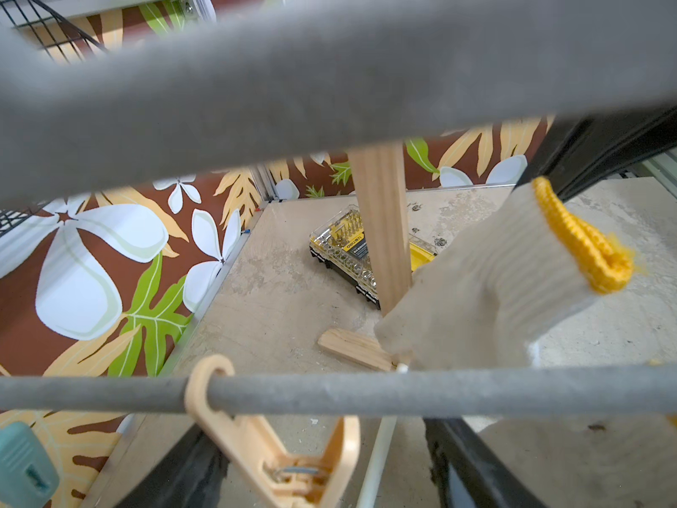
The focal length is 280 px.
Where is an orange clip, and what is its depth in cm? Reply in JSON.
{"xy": [293, 480], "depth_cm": 7.8}
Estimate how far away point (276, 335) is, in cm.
40.8
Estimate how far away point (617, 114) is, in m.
0.100
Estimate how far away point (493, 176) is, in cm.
58.7
